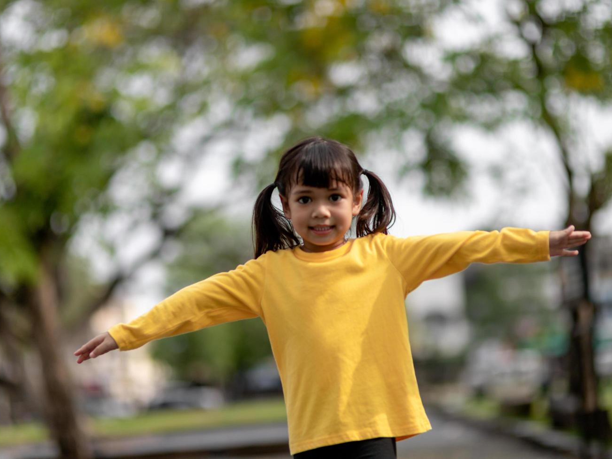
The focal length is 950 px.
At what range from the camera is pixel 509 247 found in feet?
10.1

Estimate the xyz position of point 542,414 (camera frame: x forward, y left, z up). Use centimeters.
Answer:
(1696, -424, -332)

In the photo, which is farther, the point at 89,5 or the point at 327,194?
the point at 89,5

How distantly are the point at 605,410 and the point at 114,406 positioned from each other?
153 feet

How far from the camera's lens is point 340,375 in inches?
119

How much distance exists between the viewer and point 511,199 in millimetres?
12669

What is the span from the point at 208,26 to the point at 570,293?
8.66m

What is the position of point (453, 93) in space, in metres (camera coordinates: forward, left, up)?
(11.53, -1.80, 1.66)

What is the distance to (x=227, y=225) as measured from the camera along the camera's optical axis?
33904 millimetres

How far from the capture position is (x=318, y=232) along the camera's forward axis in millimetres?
3140

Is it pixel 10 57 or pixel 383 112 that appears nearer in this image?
pixel 383 112

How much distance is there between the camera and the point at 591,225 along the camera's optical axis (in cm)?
1095

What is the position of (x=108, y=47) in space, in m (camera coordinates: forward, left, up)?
(14.78, 3.07, 2.84)

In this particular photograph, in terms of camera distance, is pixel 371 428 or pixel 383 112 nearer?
pixel 371 428

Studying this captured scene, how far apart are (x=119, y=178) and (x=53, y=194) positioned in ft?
3.68

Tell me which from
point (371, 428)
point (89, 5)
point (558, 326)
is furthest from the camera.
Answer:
point (558, 326)

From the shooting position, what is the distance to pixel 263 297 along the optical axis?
3230 mm

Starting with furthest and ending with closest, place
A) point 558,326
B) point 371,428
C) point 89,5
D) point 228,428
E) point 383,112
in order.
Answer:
1. point 558,326
2. point 228,428
3. point 89,5
4. point 383,112
5. point 371,428

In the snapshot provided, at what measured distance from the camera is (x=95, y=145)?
45.0ft

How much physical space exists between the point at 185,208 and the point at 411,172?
6469 mm

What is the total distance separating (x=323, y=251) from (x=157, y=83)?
12421 mm

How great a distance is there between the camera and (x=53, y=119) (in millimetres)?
12760

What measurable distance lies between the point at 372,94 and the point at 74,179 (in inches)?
168
